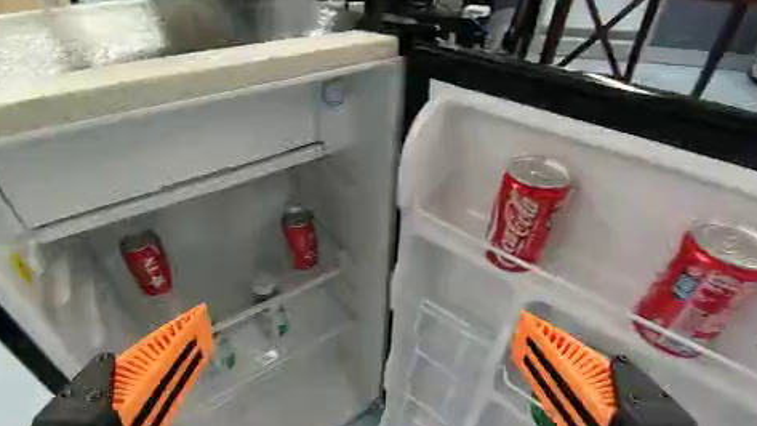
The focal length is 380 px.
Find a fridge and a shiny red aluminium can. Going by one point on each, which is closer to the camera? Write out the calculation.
Fridge: at (26, 133), depth: about 26.8 cm
Shiny red aluminium can: at (144, 253), depth: about 59.2 cm
Compare the depths: 26.8 < 59.2
Closer to the camera: fridge
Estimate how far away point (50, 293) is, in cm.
39.7
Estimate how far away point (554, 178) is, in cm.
33.2
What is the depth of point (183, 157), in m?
0.426
